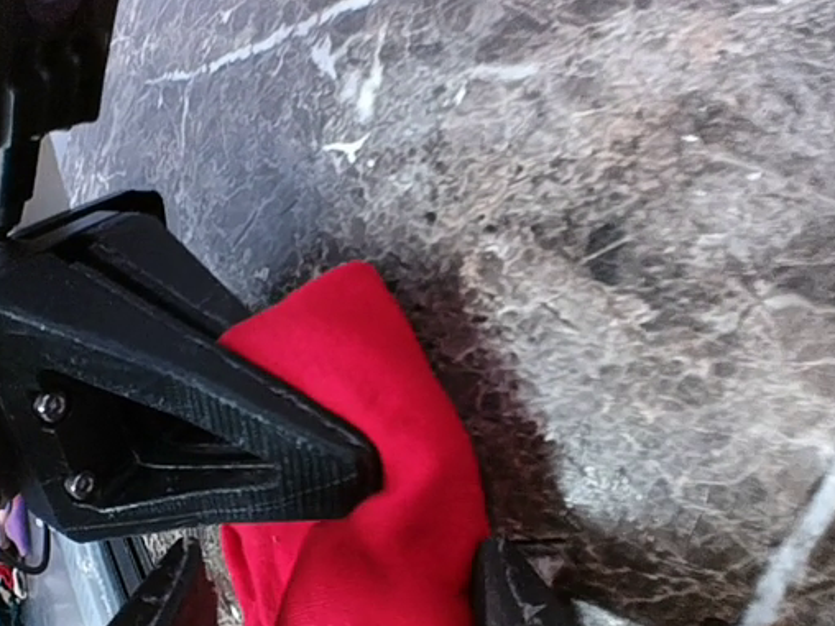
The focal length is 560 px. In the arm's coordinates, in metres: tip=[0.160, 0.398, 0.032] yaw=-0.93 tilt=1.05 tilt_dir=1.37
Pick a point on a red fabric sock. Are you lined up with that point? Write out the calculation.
Red fabric sock: at (355, 602)
Where the gripper would land if it went straight down: (369, 548)
Error right in the image ≈ 0.000 m
Error up in the image ≈ -0.008 m
Image right, in the arm's axes = (cos(yaw), sin(yaw)) = (cos(-0.93), sin(-0.93)) = (0.598, -0.802)
Image up, in the arm's axes = (-sin(yaw), cos(yaw)) = (0.802, 0.598)
Move = error right × image right + error up × image up = 0.000 × (0.598, -0.802) + (-0.008) × (0.802, 0.598) = (-0.006, -0.005) m
Target = tip + move = (0.160, 0.398) + (-0.006, -0.005) = (0.154, 0.393) m
Distance to move = √((-0.006)² + (-0.005)²) = 0.008 m
Lined up (within 0.02 m)? 0.008 < 0.02, so yes
